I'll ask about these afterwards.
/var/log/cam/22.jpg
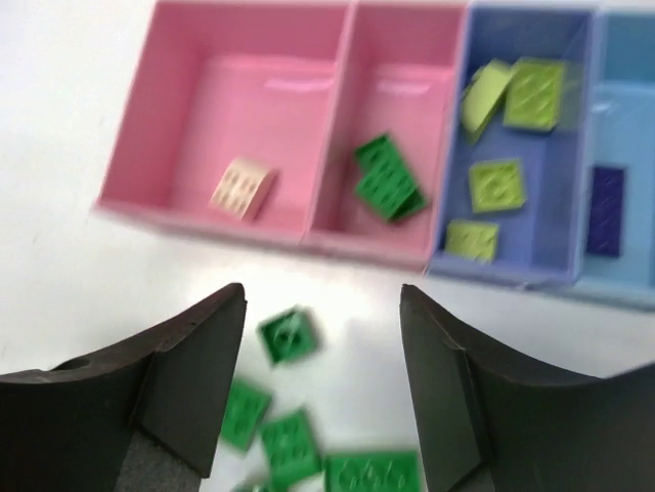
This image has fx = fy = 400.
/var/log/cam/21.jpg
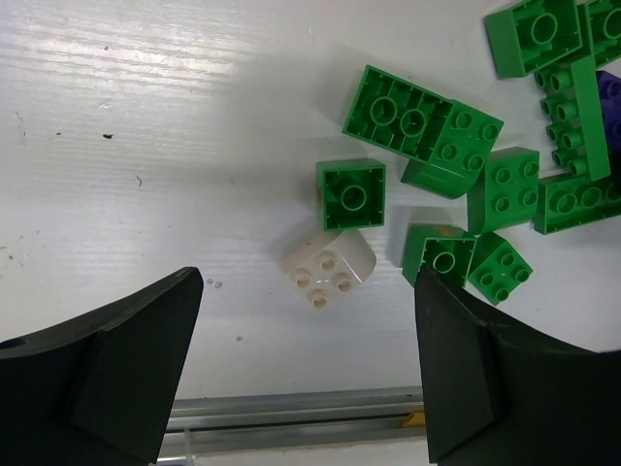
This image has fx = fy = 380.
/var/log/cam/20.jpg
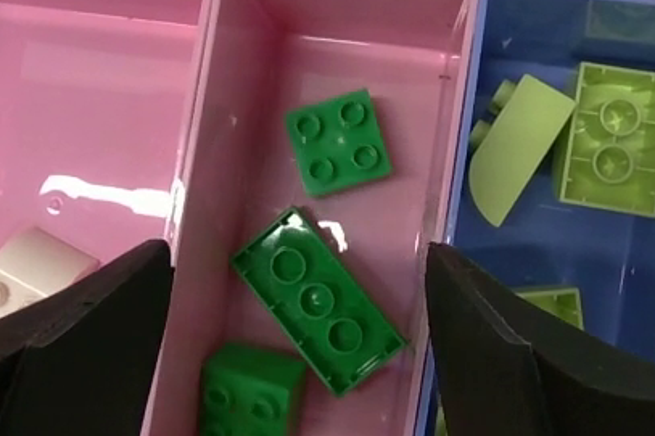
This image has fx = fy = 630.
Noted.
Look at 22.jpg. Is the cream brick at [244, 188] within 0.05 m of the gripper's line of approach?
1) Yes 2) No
2
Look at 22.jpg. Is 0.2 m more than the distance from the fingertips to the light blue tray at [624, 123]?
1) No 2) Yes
1
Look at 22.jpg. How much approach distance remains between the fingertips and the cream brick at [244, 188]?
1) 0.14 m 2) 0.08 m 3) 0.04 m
1
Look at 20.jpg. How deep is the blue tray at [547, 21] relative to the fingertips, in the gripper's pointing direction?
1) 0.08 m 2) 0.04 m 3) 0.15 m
1
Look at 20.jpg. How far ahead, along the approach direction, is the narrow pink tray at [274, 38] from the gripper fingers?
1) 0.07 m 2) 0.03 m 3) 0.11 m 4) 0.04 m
3
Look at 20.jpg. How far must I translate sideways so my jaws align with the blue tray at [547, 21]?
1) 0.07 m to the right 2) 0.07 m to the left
1
